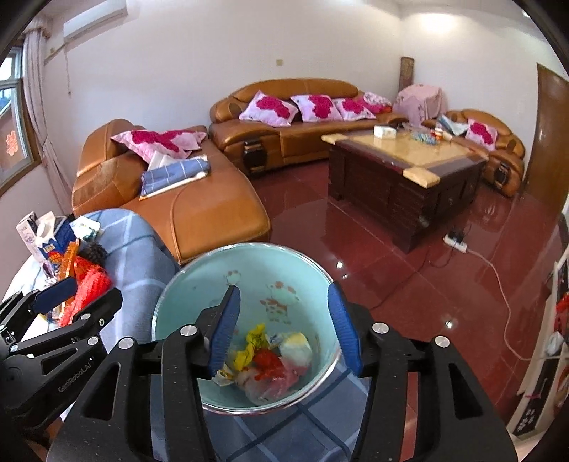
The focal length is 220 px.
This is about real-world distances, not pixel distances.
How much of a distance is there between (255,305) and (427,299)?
33.94 inches

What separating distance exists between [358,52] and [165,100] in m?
2.856

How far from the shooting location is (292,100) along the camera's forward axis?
6.918 ft

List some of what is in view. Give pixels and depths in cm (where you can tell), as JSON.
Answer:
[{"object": "tan leather sectional sofa", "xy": [305, 135], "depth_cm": 178.0}, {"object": "power strip", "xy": [456, 245], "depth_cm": 100.5}, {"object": "wall-mounted air conditioner", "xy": [94, 17]}, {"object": "folded blue checked cloth", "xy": [173, 177], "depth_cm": 98.3}, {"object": "curtained window", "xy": [14, 135]}, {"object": "dark wooden coffee table", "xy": [405, 166], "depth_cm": 88.2}]

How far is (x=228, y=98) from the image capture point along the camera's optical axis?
2.005 m

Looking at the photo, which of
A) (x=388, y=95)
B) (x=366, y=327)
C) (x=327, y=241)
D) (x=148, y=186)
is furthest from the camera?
(x=388, y=95)

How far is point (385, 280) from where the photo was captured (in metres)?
0.939

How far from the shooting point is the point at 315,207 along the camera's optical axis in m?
1.464

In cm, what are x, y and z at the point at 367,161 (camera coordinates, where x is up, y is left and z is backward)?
(38.4, -46.0, -107.7)

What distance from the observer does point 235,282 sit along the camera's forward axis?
1.085 ft

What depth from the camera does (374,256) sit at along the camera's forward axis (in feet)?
3.490

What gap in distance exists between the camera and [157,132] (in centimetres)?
198.0

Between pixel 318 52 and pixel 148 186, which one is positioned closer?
pixel 148 186

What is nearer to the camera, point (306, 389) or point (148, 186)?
point (306, 389)

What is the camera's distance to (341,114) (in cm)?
208.2

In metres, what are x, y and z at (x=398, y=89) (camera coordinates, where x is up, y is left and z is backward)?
(2.701, -2.192, -3.031)

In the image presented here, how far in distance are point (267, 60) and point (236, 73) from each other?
1.403ft

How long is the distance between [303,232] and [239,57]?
2215mm
